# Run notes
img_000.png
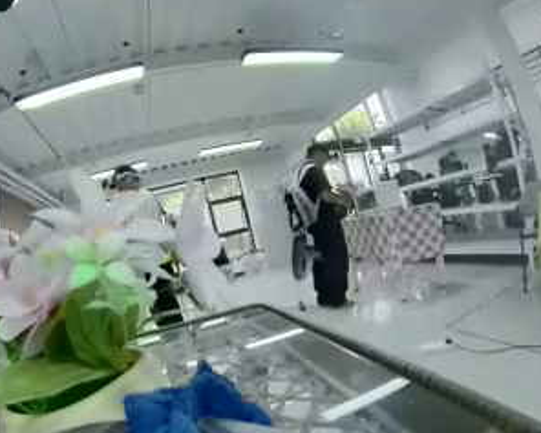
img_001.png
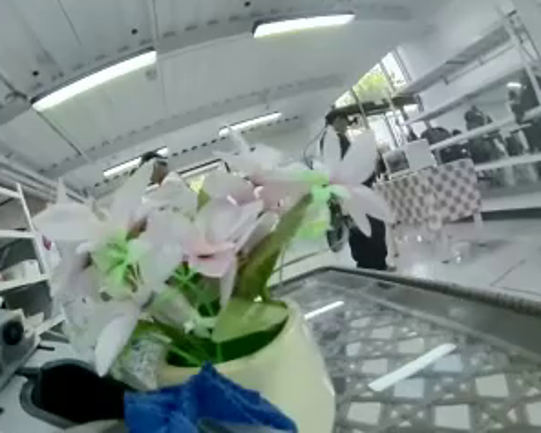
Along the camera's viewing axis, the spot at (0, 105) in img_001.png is 2.0 meters out.
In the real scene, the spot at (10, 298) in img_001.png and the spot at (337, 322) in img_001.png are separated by 2.9 meters, point to point.
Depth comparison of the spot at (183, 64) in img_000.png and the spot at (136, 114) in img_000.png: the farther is the spot at (136, 114) in img_000.png.
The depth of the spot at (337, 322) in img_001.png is 0.3 meters.
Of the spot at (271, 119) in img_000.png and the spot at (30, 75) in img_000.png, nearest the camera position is the spot at (30, 75) in img_000.png.
